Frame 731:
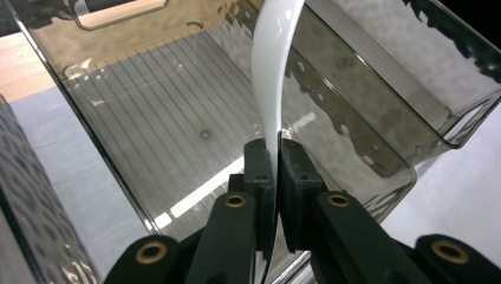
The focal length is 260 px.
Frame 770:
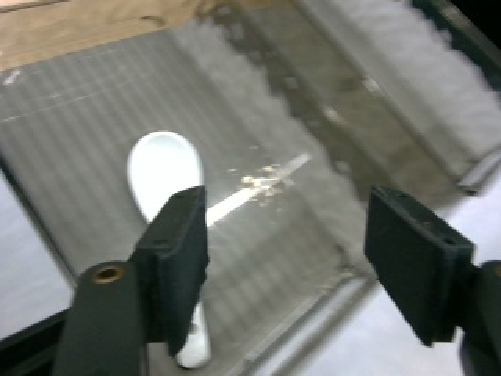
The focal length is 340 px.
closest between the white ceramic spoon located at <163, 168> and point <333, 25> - the white ceramic spoon located at <163, 168>
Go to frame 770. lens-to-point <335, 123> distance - 29.5 cm
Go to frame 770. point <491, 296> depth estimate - 6.0 cm
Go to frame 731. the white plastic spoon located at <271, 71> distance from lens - 9.1 cm
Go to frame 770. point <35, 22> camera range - 23.4 cm
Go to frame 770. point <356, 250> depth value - 24.7 cm
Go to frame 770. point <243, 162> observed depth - 25.1 cm
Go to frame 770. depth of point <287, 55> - 31.5 cm
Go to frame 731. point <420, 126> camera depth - 19.4 cm
